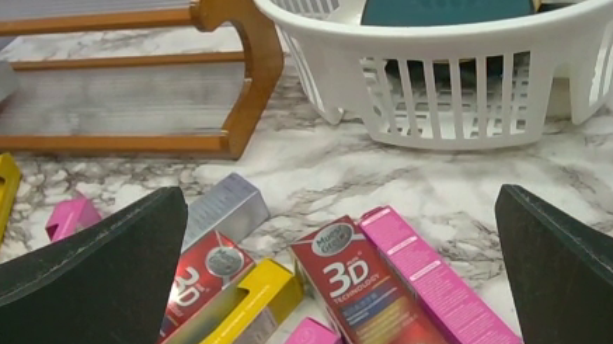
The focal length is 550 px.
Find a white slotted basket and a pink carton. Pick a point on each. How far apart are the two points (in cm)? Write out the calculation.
White slotted basket: pixel (479, 84), depth ≈ 47.4 cm
Pink carton: pixel (483, 340), depth ≈ 36.5 cm
Difference across the image ≈ 17.9 cm
Depth difference = 47.4 - 36.5 = 10.9 cm
Straight-line distance = √(difference across the image² + depth difference²) = √(17.9² + 10.9²) = 21.0 cm
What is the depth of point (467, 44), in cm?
43.0
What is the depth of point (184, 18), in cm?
53.2
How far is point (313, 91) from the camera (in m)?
0.585
